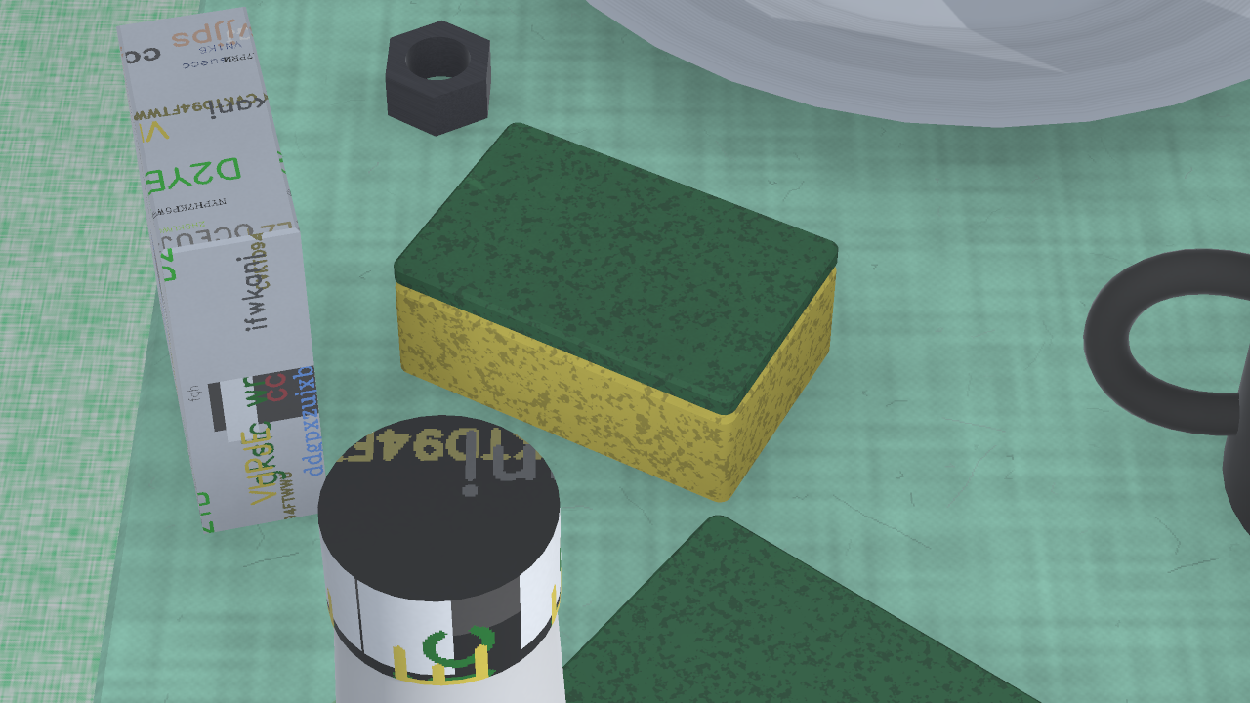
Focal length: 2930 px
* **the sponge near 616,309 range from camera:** 25.7 inches
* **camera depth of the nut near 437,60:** 29.7 inches
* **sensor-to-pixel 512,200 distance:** 26.6 inches
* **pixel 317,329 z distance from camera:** 27.5 inches
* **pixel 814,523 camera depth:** 25.9 inches
